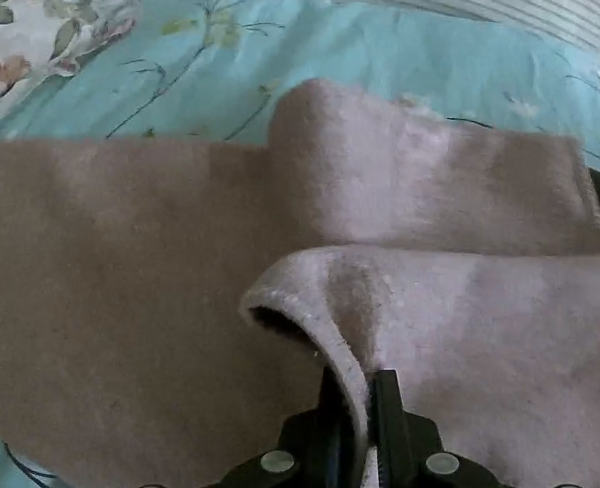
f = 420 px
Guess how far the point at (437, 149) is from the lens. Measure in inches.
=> Somewhere near 7.6 inches.
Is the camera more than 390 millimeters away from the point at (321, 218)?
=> no
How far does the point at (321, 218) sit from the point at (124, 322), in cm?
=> It comes to 8.4 centimeters.
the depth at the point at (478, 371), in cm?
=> Close to 12.6 centimeters.
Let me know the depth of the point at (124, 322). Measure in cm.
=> Its depth is about 14.2 centimeters.
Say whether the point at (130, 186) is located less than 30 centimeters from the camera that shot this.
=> yes
